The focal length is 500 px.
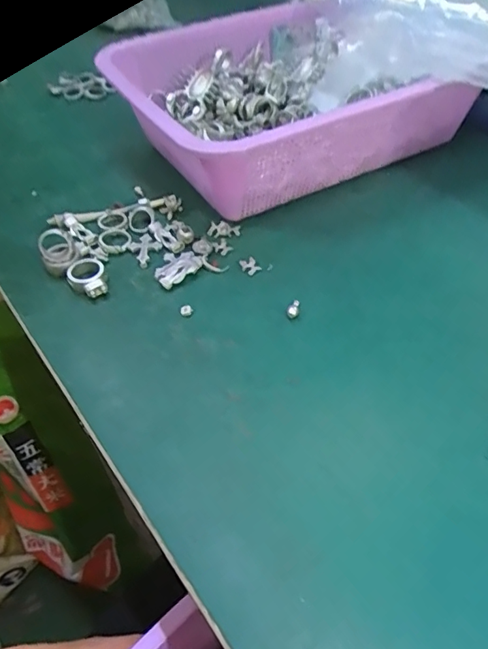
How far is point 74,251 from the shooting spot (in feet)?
1.179

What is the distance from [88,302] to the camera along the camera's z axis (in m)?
0.337

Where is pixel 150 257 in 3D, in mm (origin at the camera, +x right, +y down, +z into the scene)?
(-69, -49, 369)

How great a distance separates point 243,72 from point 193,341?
0.303m

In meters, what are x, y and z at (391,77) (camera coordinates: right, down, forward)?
(0.132, -0.220, 0.452)

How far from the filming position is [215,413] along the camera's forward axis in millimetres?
280

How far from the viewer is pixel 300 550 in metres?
0.227

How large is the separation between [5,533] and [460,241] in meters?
0.728

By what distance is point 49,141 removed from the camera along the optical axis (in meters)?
0.422

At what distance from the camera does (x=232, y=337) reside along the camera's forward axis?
1.044ft

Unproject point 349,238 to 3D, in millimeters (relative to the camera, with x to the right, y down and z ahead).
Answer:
(79, -65, 378)

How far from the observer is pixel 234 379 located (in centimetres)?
29.6

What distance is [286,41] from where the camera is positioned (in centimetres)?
51.0

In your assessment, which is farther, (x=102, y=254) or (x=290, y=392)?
(x=102, y=254)

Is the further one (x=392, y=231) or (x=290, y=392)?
(x=392, y=231)

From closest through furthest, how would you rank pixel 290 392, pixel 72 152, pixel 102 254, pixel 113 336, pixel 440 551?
pixel 440 551, pixel 290 392, pixel 113 336, pixel 102 254, pixel 72 152

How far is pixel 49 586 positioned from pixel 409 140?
931 mm

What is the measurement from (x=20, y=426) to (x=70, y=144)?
291mm

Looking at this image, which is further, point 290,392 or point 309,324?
point 309,324

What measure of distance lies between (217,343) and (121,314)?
0.225 feet

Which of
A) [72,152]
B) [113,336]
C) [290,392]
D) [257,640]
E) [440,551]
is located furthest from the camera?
[72,152]

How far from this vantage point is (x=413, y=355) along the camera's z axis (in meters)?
0.300

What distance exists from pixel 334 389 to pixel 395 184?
0.228 metres
